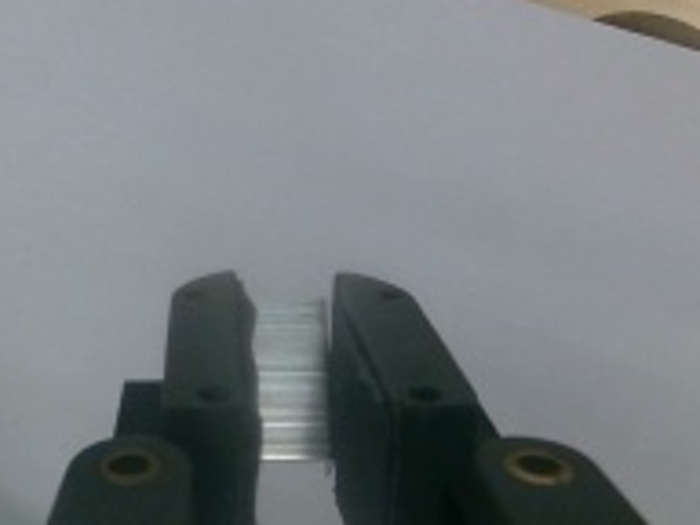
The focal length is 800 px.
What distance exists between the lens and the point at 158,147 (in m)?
0.22

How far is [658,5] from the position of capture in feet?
1.01

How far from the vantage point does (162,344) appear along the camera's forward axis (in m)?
0.18

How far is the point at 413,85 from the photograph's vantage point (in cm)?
24.3

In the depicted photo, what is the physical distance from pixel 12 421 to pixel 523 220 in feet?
0.45

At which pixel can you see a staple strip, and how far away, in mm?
(289, 380), 90 mm

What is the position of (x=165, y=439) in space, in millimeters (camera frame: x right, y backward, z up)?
(-18, -74, -17)

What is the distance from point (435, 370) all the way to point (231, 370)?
0.81 inches

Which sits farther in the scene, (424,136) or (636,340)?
(424,136)

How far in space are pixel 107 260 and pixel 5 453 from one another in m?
0.06

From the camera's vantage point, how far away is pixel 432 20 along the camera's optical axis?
0.26 meters

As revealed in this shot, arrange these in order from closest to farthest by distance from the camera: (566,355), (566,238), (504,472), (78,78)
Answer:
(504,472) < (566,355) < (566,238) < (78,78)

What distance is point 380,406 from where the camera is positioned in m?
0.08

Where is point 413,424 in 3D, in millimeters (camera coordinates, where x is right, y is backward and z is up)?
(6, -76, -15)

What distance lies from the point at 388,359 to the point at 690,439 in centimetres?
12.2

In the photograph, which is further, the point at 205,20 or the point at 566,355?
the point at 205,20

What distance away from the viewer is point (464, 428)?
0.08m

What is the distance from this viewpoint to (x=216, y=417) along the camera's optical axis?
74 mm
